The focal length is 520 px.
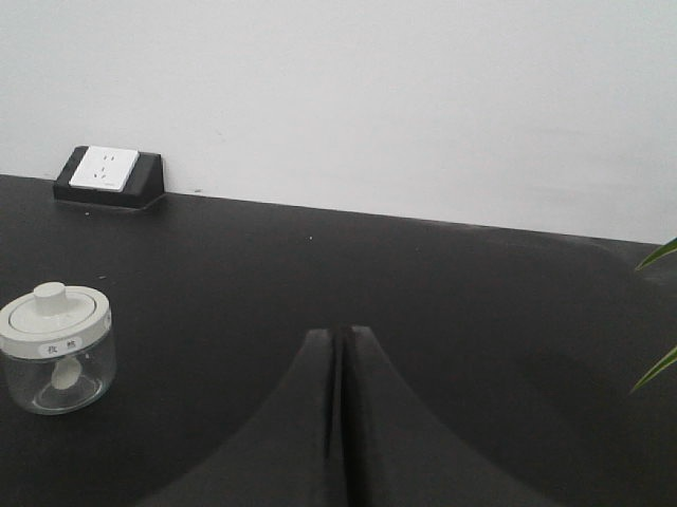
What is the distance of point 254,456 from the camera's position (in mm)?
72

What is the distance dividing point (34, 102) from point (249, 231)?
445 mm

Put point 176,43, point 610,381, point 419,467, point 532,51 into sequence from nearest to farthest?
point 419,467 < point 610,381 < point 532,51 < point 176,43

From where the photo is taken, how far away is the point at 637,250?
32.60 inches

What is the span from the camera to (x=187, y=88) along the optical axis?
0.832 meters

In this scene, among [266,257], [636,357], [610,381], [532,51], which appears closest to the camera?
[610,381]

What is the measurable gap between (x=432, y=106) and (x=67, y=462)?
653 millimetres

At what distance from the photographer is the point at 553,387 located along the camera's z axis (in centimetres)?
50.0

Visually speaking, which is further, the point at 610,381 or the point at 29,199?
the point at 29,199

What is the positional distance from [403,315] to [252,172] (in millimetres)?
413

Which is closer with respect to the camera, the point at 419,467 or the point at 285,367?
the point at 419,467

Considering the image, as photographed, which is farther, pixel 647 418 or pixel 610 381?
pixel 610 381

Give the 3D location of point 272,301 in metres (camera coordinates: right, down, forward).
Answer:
(-0.081, 0.077, 0.602)

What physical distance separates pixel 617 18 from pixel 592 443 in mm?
581

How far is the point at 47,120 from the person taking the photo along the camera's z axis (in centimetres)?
88.5

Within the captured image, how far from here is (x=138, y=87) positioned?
0.841 meters

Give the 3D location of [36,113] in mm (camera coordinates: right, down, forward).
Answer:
(-517, -207, 881)

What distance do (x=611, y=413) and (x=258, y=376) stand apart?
32.1cm

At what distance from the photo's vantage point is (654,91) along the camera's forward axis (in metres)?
0.762

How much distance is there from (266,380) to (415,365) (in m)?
0.147

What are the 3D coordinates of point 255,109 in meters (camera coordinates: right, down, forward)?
(-0.139, -0.204, 0.833)

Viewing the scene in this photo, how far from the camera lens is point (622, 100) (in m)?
0.772

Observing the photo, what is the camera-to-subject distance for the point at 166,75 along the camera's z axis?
0.828 m
